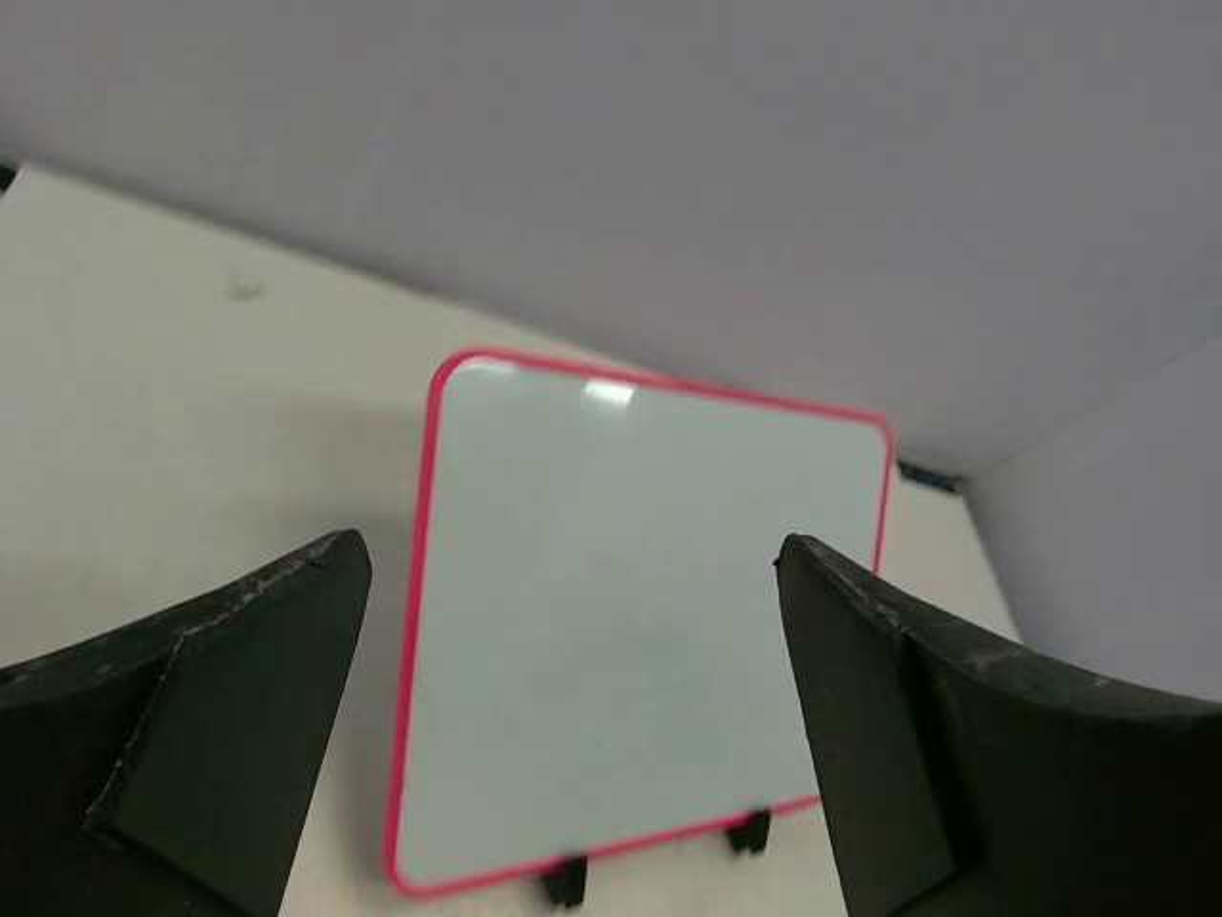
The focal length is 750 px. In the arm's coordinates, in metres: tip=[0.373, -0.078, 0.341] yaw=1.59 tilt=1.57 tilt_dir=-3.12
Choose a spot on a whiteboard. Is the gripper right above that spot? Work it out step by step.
Whiteboard: pixel (600, 698)
Going straight down, the gripper lands at: (251, 859)
Error right in the image: about 0.154 m
Error up in the image: about 0.088 m
Image right, in the arm's axes = (cos(yaw), sin(yaw)) = (cos(1.59), sin(1.59)) = (-0.019, 1.000)
Image up, in the arm's axes = (-sin(yaw), cos(yaw)) = (-1.000, -0.019)
Move = error right * image right + error up * image up = 0.154 * (-0.019, 1.000) + 0.088 * (-1.000, -0.019) = (-0.091, 0.152) m
Goal = tip + move = (0.373, -0.078) + (-0.091, 0.152) = (0.282, 0.074) m
Distance to move = sqrt((-0.091)^2 + 0.152^2) = 0.177 m
Lined up (within 0.02 m)? 0.177 >= 0.02, so no
